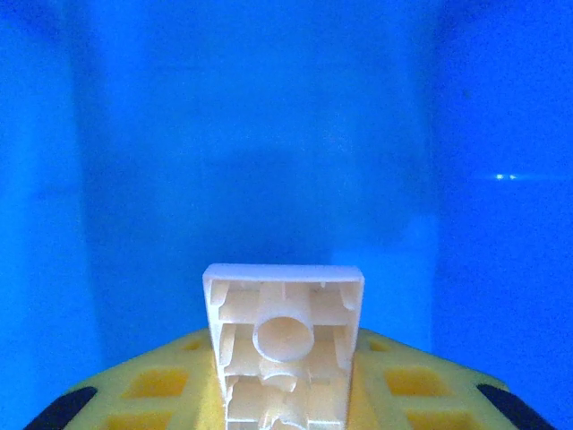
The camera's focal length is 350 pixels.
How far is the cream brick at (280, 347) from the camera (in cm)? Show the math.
True size ≈ 3.0 cm
Endpoints: (213, 347), (354, 347)
Size in pixels = 354 − 213 = 141 px
Distance from the camera = focal length × true size ÷ size in pixels = 350 × 3.0 ÷ 141 = 7.4 cm
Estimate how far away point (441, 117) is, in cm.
12.2
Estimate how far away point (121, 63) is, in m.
0.115
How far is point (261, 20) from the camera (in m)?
0.117
